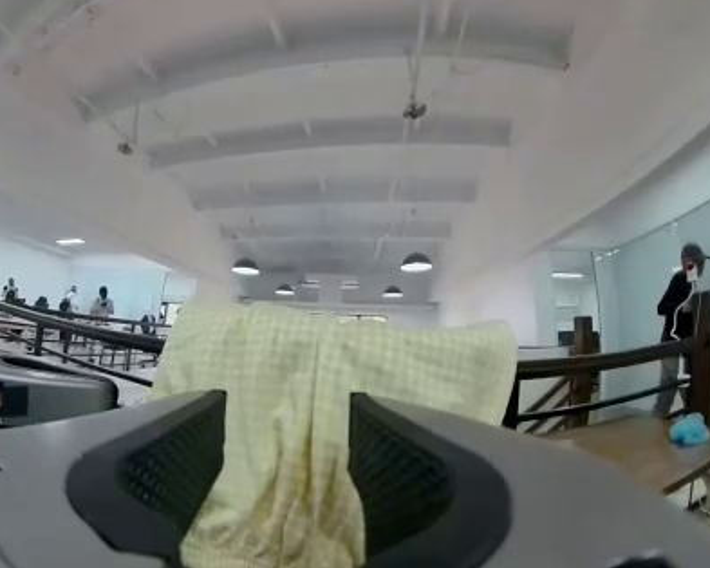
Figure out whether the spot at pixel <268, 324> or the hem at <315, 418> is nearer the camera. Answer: The hem at <315, 418>.
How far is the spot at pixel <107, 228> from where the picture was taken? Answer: 303.0 cm.
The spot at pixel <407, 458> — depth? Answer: 7.9 cm.
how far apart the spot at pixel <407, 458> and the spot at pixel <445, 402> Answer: 8.5 cm.
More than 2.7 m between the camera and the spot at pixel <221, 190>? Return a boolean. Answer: True
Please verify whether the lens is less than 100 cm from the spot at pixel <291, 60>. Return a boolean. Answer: False
